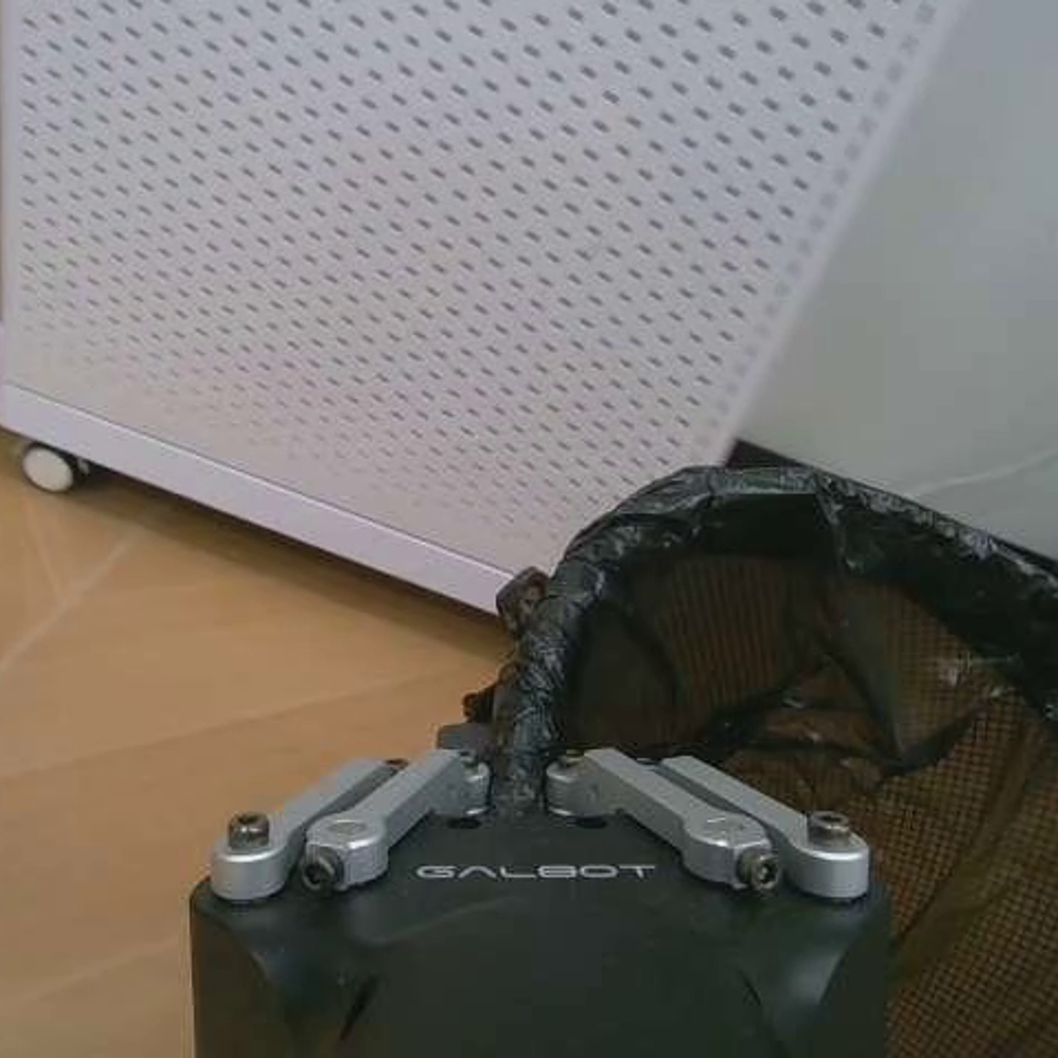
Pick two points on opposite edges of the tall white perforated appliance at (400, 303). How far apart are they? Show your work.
True size ≈ 58.0 cm
Opposite edges: (1, 303), (799, 303)
Size in pixels = 799 − 1 = 798 px
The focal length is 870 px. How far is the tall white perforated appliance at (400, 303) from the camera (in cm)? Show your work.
Distance = focal length × true size / size in pixels = 870 × 58.0 / 798 = 63.2 cm
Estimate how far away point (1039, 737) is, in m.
0.250
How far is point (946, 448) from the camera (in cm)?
107.5
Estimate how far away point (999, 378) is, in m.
1.017
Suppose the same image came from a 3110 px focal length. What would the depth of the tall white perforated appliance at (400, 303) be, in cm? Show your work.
Distance = focal length × true size / size in pixels = 3110 × 58.0 / 798 = 226.0 cm
